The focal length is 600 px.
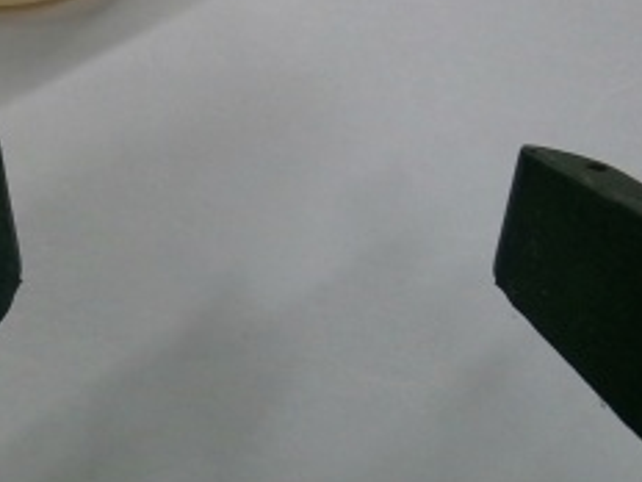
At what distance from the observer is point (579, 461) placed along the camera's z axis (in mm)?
137

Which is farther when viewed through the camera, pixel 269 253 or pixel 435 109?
pixel 435 109

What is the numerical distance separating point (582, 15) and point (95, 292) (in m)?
0.174

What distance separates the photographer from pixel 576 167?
0.094 meters

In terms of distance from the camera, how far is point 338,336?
0.144 metres

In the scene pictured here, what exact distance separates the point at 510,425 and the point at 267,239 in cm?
6.9

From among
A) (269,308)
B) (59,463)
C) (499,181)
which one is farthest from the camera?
(499,181)

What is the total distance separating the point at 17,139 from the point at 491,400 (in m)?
0.140

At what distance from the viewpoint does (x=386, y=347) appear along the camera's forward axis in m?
0.144

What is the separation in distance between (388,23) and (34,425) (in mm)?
156

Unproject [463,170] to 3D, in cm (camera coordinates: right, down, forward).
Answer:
(3.8, -1.9, 17.1)

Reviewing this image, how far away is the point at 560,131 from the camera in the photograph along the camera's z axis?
0.181 m

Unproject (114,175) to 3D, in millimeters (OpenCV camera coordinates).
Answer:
(-56, -18, 157)

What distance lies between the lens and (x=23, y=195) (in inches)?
5.94

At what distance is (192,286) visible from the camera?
144 mm

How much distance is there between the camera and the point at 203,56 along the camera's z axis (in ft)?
0.597

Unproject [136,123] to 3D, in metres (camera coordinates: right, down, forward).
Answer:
(-0.053, -0.034, 0.167)

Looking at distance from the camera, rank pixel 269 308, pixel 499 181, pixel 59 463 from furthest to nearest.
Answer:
pixel 499 181 > pixel 269 308 > pixel 59 463

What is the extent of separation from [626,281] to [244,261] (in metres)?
0.088

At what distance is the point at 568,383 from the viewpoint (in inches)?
5.71

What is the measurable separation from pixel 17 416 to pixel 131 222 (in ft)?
0.177

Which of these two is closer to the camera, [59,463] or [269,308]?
[59,463]

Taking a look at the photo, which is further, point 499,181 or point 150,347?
point 499,181
